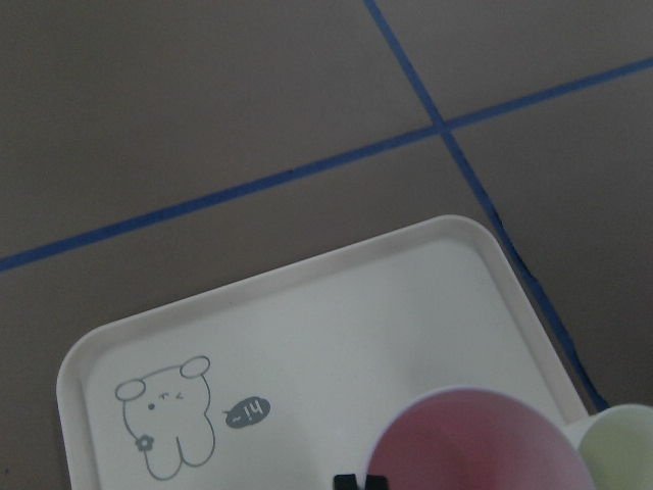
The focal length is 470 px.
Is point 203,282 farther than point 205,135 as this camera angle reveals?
No

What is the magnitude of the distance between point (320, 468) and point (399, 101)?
292mm

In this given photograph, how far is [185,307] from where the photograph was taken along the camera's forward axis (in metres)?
0.32

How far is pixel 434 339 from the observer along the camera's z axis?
12.80 inches

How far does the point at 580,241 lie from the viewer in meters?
0.36

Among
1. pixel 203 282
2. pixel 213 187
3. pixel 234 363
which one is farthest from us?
pixel 213 187

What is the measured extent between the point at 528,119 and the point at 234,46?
0.866 ft

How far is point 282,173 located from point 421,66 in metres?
0.17

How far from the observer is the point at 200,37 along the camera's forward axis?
420 mm

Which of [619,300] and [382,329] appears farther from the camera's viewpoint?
[619,300]

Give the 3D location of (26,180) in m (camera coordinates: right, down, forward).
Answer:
(-0.224, -0.050, 0.352)

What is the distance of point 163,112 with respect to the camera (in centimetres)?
38.5

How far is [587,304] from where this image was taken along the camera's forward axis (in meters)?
0.34

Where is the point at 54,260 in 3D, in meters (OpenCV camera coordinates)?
(-0.189, 0.009, 0.329)

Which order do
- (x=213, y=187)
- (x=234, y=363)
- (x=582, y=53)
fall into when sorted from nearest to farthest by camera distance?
1. (x=234, y=363)
2. (x=213, y=187)
3. (x=582, y=53)

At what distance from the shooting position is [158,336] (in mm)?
312

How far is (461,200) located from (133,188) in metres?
0.25

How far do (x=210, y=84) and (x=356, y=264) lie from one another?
0.656ft

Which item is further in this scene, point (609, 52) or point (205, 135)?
point (609, 52)

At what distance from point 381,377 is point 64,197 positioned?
0.26 metres

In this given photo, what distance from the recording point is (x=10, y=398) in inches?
11.44

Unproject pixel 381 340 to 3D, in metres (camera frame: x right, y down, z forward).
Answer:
(0.037, 0.063, 0.322)

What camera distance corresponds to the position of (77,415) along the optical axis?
0.938 ft
